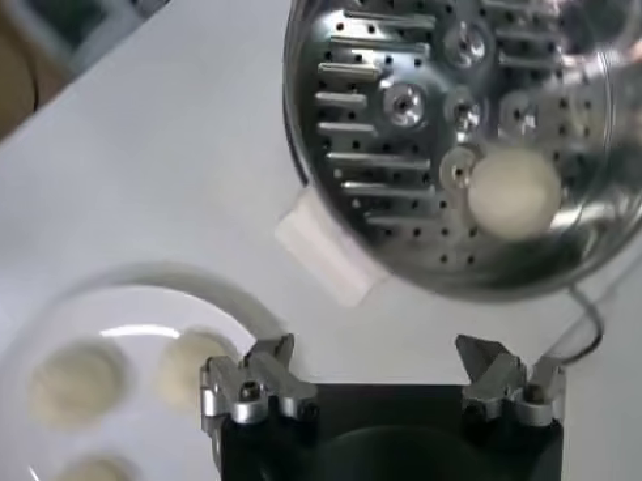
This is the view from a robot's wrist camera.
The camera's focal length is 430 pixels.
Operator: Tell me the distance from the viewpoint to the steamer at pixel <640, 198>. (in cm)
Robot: 29.3cm
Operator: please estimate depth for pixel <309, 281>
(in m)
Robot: 0.496m
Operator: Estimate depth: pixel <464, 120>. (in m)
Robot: 0.353m
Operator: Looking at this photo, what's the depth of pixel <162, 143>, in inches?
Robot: 18.8in
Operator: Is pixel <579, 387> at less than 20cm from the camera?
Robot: no
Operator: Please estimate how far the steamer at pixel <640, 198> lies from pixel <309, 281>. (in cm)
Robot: 32.8cm
